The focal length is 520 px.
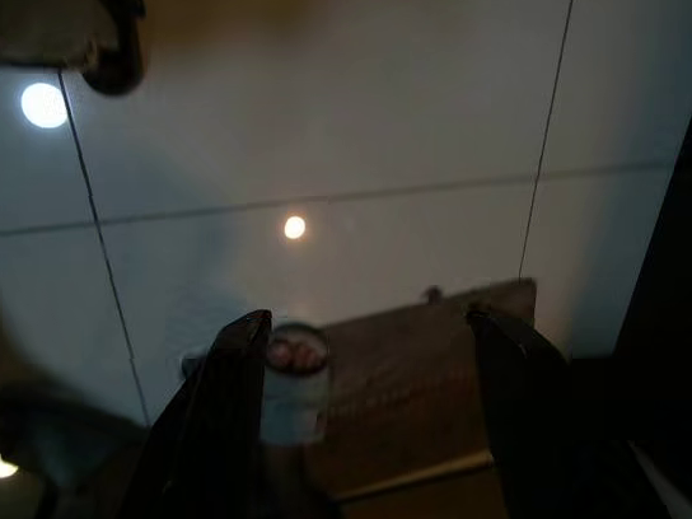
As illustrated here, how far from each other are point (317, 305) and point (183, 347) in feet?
0.634

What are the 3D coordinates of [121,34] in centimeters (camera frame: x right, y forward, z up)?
(-20.6, 45.5, 20.5)

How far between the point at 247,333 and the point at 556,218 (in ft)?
2.489

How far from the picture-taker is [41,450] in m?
0.665

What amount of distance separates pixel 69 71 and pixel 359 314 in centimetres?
47.4

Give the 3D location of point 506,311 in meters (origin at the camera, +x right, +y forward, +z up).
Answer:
(0.255, 0.827, -0.082)

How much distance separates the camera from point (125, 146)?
1.827ft

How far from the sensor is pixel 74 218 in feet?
1.898

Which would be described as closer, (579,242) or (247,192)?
(247,192)

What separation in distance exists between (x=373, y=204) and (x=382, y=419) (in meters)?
0.392

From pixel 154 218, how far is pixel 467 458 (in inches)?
28.53

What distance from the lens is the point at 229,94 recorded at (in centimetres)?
55.9

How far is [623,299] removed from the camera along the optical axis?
89.0 centimetres

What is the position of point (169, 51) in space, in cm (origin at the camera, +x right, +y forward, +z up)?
(-18.5, 52.3, 21.8)

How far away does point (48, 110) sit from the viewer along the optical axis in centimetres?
52.0

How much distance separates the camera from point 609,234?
2.679 feet

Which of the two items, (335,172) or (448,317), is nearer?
(335,172)

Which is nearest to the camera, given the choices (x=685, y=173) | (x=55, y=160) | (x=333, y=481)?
(x=55, y=160)

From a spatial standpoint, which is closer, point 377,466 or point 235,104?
point 235,104

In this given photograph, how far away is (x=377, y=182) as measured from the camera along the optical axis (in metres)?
0.660

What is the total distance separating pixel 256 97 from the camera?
56.7 cm

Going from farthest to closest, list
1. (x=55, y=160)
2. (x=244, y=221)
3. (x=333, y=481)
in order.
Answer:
(x=333, y=481) > (x=244, y=221) > (x=55, y=160)

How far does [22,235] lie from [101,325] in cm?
14.8
